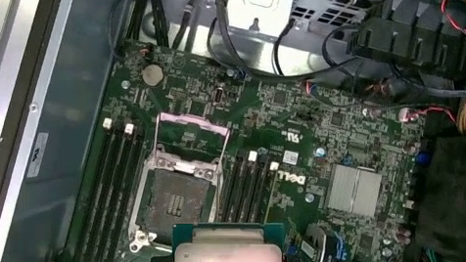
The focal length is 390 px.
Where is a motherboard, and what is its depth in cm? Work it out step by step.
Pixel: (200, 143)
Endpoints: (85, 169), (406, 247)
Size in the image = √((406 - 85)² + (247 - 169)²) = 330 px
Real size ≈ 30.9 cm
Depth = focal length × real size / size in the image = 390 × 30.9 / 330 = 36.5 cm
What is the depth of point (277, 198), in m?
0.365
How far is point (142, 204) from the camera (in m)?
0.362
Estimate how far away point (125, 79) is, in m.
0.372
